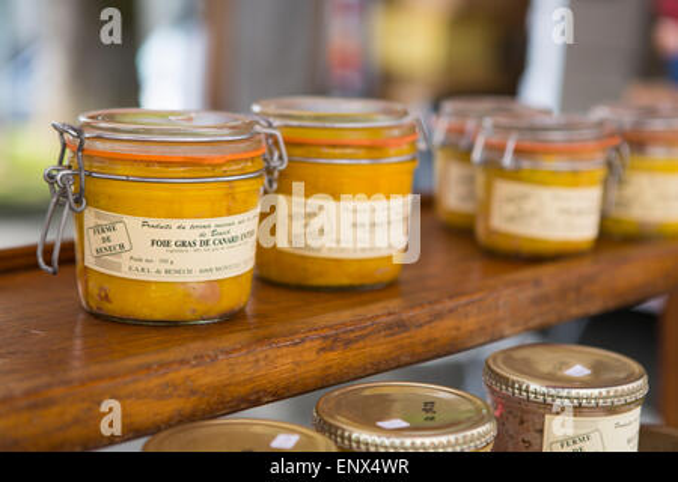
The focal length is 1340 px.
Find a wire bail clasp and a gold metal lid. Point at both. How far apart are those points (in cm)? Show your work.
Wire bail clasp: at (62, 195), depth: about 66.4 cm
Gold metal lid: at (238, 437), depth: about 60.6 cm
Difference across the image: about 14.4 cm
Depth difference = 66.4 - 60.6 = 5.8 cm
Distance = sqrt(difference across the image^2 + depth difference^2) = sqrt(14.4^2 + 5.8^2) = 15.5 cm
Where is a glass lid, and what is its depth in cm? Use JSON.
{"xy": [166, 125], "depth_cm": 66.0}
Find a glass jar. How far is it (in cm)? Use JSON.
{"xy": [161, 211], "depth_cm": 65.1}
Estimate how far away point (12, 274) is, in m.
0.760
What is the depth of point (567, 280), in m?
0.826
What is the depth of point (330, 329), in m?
0.690
